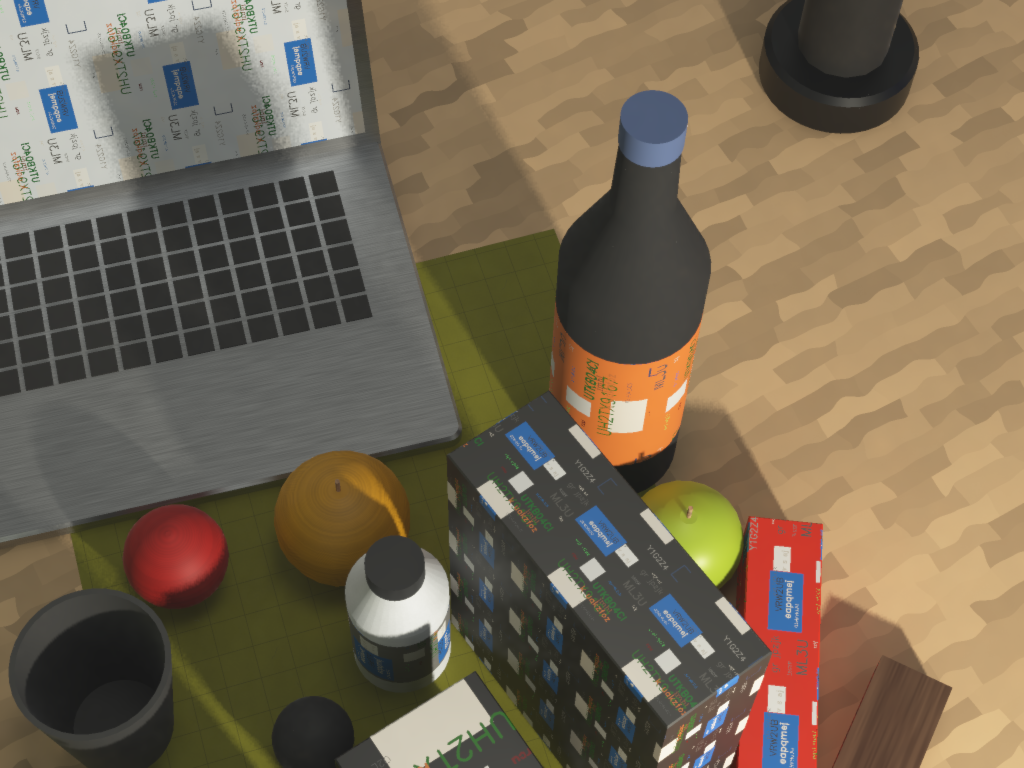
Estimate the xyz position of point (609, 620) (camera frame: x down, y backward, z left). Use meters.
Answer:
(0.103, -0.798, -0.042)

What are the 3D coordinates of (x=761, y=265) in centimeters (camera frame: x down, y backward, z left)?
(-7.3, -113.2, -15.4)

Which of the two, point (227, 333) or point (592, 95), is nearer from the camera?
point (227, 333)

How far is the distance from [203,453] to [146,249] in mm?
147

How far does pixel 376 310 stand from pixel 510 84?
0.201m

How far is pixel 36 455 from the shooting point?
41.11 inches

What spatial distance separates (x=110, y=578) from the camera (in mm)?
1020

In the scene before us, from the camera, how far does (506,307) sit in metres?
1.113

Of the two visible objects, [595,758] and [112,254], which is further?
[112,254]

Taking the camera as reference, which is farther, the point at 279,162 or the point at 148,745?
the point at 279,162

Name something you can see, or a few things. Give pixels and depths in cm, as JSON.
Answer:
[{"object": "box", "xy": [592, 603], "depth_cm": 80.2}, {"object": "ball", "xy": [312, 733], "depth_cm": 93.3}]

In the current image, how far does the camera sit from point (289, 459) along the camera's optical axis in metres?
1.046

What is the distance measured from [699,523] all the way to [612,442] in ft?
0.211

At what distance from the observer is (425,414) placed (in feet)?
3.483

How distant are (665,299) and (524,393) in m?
0.217

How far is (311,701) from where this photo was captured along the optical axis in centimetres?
94.7

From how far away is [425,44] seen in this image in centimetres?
121.6

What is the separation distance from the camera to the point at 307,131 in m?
1.141
